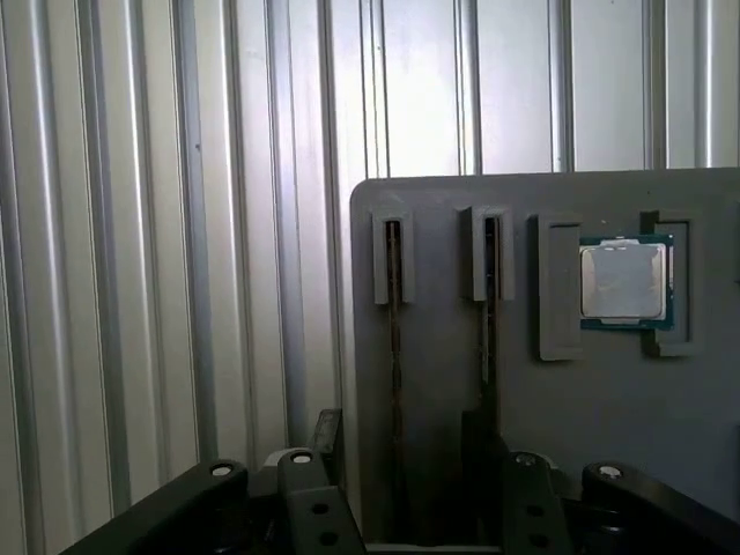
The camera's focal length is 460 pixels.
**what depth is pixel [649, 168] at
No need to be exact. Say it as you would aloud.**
seven inches

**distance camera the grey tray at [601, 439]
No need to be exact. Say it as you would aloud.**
seven inches

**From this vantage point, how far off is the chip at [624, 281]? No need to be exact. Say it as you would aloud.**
seven inches

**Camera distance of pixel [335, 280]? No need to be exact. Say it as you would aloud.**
eight inches

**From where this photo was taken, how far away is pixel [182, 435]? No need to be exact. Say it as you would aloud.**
eight inches

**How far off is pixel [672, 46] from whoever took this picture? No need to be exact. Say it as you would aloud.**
seven inches

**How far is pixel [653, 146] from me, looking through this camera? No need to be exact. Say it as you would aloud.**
seven inches

